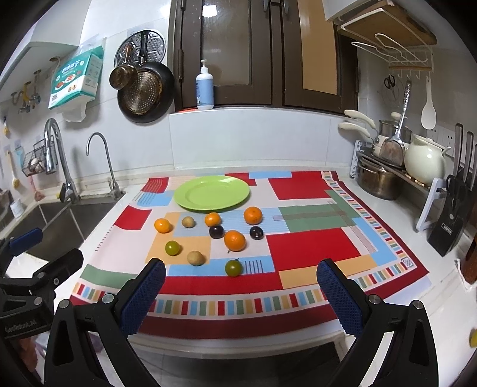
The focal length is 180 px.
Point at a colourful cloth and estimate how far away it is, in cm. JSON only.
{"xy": [313, 247], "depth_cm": 33.9}
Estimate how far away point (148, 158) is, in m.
0.612
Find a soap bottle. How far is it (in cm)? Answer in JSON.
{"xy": [205, 86], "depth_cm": 50.8}
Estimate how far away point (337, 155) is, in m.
0.653
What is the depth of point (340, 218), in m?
0.425
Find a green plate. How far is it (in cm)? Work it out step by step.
Pixel: (212, 193)
Endpoints: (174, 200), (249, 186)
Span in pixels = sqrt((249 - 174)^2 + (200 - 186)^2) = 76 px
Actual span ≈ 21.9 cm
Distance = focal length * actual span / span in pixels = 180 * 21.9 / 76 = 51.9 cm
